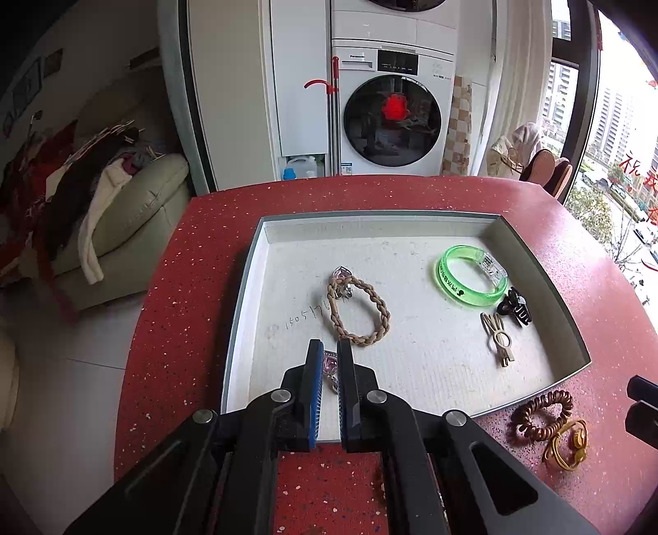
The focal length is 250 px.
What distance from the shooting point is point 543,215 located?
0.341 m

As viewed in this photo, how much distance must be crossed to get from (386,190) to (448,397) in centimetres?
30.6

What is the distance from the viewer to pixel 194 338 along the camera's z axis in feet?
0.660

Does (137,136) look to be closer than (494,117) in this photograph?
Yes

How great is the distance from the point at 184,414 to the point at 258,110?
36.43 inches

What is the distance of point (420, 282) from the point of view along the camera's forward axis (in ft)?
0.766

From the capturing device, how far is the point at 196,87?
1.997ft

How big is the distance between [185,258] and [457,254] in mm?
318

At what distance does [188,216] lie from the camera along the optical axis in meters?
0.338

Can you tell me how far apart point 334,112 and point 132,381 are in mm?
1049

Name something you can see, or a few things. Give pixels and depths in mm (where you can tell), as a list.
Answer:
- green bangle (446,280)
- beige rabbit clip (497,339): 185 mm
- washing machine (390,120): 1019 mm
- braided bracelet (381,308)
- grey tray (243,303): 187 mm
- sofa (136,206): 585 mm

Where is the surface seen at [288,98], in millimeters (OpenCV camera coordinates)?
(-201, -847, 940)

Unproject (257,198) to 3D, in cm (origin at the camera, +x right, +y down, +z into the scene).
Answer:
(-11.2, -12.6, 36.0)

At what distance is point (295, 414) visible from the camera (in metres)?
0.075

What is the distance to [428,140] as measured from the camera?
1100 mm

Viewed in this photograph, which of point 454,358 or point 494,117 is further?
point 494,117

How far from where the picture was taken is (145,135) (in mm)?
789
